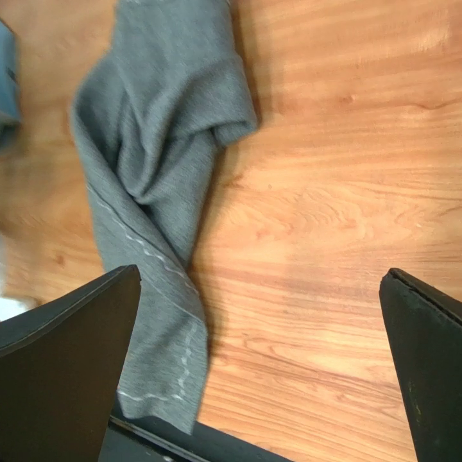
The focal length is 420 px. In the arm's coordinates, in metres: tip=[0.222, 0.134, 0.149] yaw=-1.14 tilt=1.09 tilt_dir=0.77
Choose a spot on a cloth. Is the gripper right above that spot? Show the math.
Cloth: at (162, 104)
Spot straight below the gripper: (377, 276)
Error right in the image ~ -0.145 m
Error up in the image ~ 0.132 m
Image right, in the arm's axes = (cos(yaw), sin(yaw)) = (cos(-1.14), sin(-1.14)) = (0.418, -0.909)
Image up, in the arm's axes = (-sin(yaw), cos(yaw)) = (0.909, 0.418)
Move = error right * image right + error up * image up = -0.145 * (0.418, -0.909) + 0.132 * (0.909, 0.418) = (0.059, 0.187) m
Goal = tip + move = (0.222, 0.134) + (0.059, 0.187) = (0.281, 0.321) m
Length of the move = sqrt(0.059**2 + 0.187**2) = 0.196 m
Lined up (within 0.02 m)? 0.196 >= 0.02, so no
